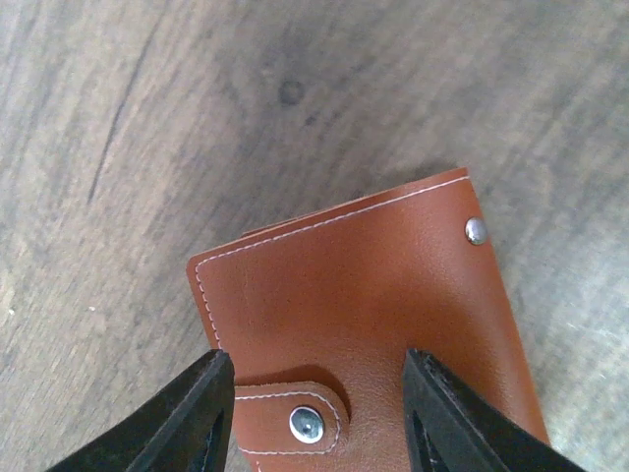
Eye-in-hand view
Input: The spot at pixel [617, 305] or the spot at pixel [109, 385]: which one is farther away from the camera? Use a full sentence.
Output: Depth comparison of the spot at pixel [617, 305] and the spot at pixel [109, 385]: the farther is the spot at pixel [109, 385].
Input: What's the distance to the spot at pixel [429, 109] from the camera position? Use a full sentence.
Output: Measured from the camera, the spot at pixel [429, 109] is 102 millimeters away.
Input: Judging from the image, how far is the spot at pixel [484, 218] from the spot at pixel [344, 175]? Use a full sentence.
Output: The Euclidean distance from the spot at pixel [484, 218] to the spot at pixel [344, 175] measures 40 millimeters.
Input: What depth does the camera see the spot at pixel [344, 175] at? Use a full sentence.
Output: The spot at pixel [344, 175] lies at roughly 111 millimeters from the camera.
Input: Estimate the distance from the camera to the spot at pixel [484, 218]. Use a full sentence.
Output: From the lens, the spot at pixel [484, 218] is about 92 millimeters away.
